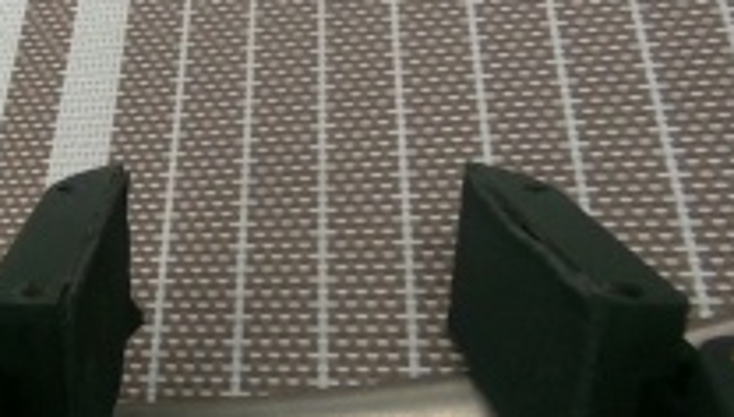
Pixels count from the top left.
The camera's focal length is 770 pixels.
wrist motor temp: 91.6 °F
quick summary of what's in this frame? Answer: Two dark gripper fingers over a brown and white woven, striped surface, with a strip of something smooth and shiny along the bottom edge.
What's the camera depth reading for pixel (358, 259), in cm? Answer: 12.2 cm
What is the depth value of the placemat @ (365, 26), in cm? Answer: 14.1 cm
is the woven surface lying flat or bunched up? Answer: lying flat
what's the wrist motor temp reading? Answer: 91.6 °F
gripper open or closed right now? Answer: The gripper is open.
